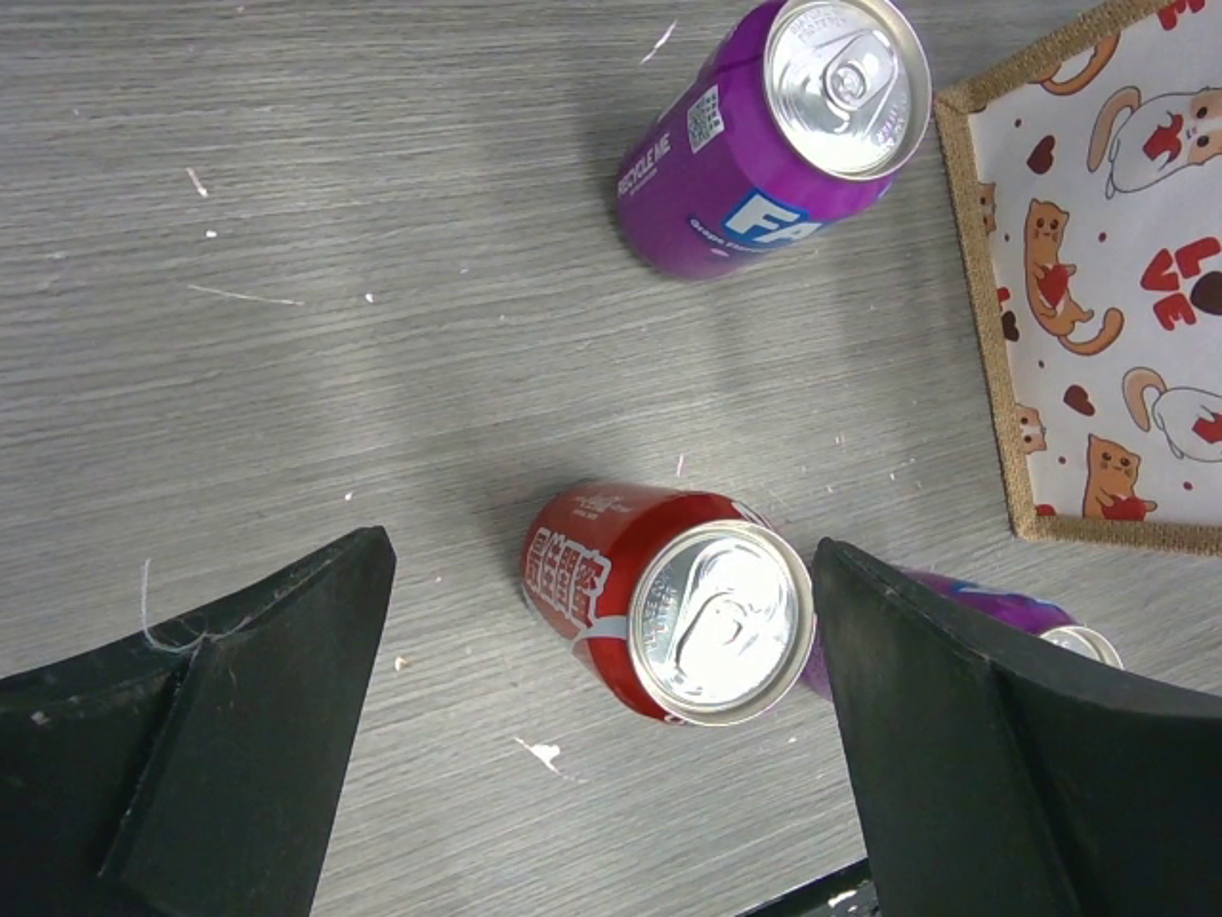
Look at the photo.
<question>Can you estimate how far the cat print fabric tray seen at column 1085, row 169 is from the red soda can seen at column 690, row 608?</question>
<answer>roughly 0.245 m</answer>
